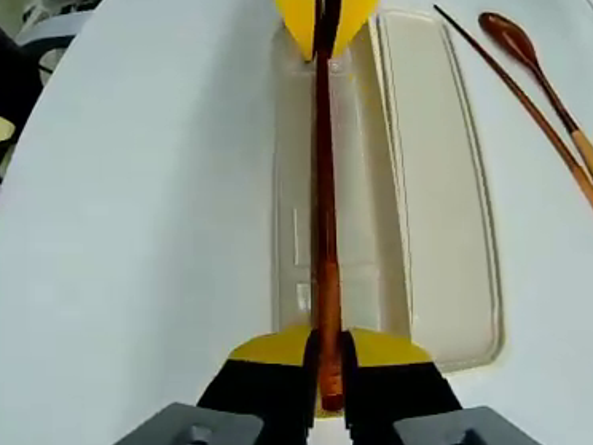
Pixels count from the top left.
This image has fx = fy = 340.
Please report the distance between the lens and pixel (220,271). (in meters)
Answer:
It's about 0.150 m away.
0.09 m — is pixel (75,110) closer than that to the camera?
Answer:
No
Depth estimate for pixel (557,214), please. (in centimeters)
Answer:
I'd say 16.5 cm.
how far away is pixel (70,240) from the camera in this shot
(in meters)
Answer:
Roughly 0.149 m.
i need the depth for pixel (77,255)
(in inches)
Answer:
Roughly 5.8 in.
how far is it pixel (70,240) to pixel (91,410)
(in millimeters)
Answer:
That's roughly 88 mm.
